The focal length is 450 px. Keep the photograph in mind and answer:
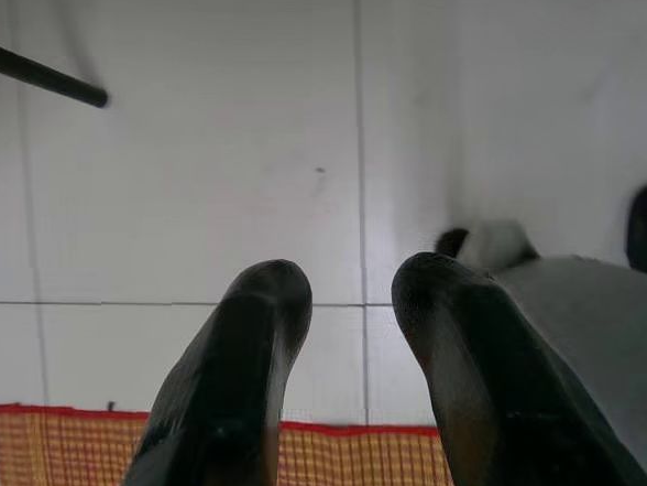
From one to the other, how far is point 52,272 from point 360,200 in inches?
22.11

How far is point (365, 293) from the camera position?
66.6 cm

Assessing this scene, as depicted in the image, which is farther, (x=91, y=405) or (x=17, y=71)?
(x=91, y=405)

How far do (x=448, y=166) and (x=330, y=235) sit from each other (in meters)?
0.19

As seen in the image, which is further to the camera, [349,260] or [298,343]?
[349,260]

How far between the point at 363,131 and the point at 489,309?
0.60m

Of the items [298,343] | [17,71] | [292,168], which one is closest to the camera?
[298,343]

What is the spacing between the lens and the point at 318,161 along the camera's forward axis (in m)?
0.66

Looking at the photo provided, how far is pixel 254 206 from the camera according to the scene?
2.255 ft

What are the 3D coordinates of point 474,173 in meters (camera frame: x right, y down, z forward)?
(0.210, -0.096, 0.624)

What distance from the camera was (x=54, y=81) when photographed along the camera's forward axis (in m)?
0.59

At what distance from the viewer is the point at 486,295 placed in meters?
0.07

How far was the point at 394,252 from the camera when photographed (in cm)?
65.5

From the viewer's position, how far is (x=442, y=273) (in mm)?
86

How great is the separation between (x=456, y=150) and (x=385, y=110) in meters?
0.11

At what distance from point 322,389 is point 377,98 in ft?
1.46

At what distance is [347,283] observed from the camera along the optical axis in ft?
2.19

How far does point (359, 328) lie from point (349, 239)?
0.14 m

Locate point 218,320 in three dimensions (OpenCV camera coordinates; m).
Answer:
(-0.018, 0.013, 0.077)

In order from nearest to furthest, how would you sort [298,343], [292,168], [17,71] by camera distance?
[298,343] → [17,71] → [292,168]

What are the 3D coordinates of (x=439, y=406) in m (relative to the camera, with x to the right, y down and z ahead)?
(0.021, 0.029, 0.080)

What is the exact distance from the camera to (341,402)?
692 mm

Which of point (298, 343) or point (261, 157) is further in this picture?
point (261, 157)
